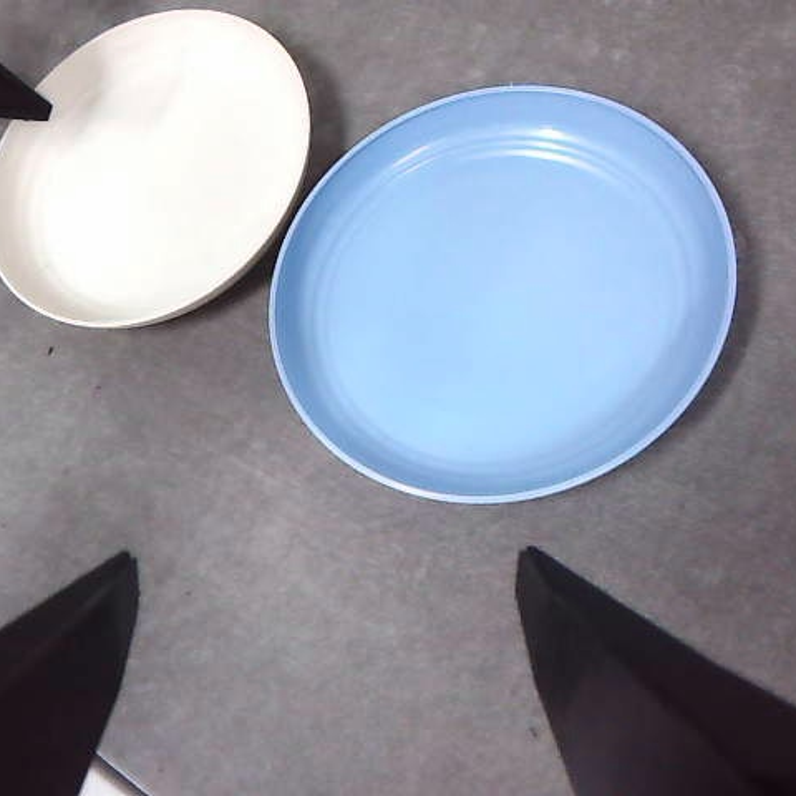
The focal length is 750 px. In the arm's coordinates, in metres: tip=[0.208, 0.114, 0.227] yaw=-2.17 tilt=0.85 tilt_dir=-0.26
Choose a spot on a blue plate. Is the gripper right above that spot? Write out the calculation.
Blue plate: pixel (504, 291)
Spot straight below the gripper: (508, 664)
Gap right in the image ≈ 0.016 m
Gap up in the image ≈ 0.161 m
Image right, in the arm's axes = (cos(yaw), sin(yaw)) = (cos(-2.17), sin(-2.17)) = (-0.564, -0.826)
Image up, in the arm's axes = (-sin(yaw), cos(yaw)) = (0.826, -0.564)
Move = gap right * image right + gap up * image up = 0.016 * (-0.564, -0.826) + 0.161 * (0.826, -0.564) = (0.124, -0.104) m
New position = tip + move = (0.208, 0.114) + (0.124, -0.104) = (0.332, 0.010) m
Distance to move = sqrt(0.124^2 + (-0.104)^2) = 0.162 m
Lined up (within 0.02 m)? 0.162 >= 0.02, so no
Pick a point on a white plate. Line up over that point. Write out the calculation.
White plate: pixel (140, 166)
Spot straight below the gripper: (508, 664)
Gap right in the image ≈ -0.183 m
Gap up in the image ≈ 0.277 m
Image right, in the arm's axes = (cos(yaw), sin(yaw)) = (cos(-2.17), sin(-2.17)) = (-0.564, -0.826)
Image up, in the arm's axes = (-sin(yaw), cos(yaw)) = (0.826, -0.564)
Move = gap right * image right + gap up * image up = -0.183 * (-0.564, -0.826) + 0.277 * (0.826, -0.564) = (0.332, -0.005) m
New position = tip + move = (0.208, 0.114) + (0.332, -0.005) = (0.540, 0.109) m
Distance to move = sqrt(0.332^2 + (-0.005)^2) = 0.332 m
Lined up already (within 0.02 m)? 0.332 >= 0.02, so no
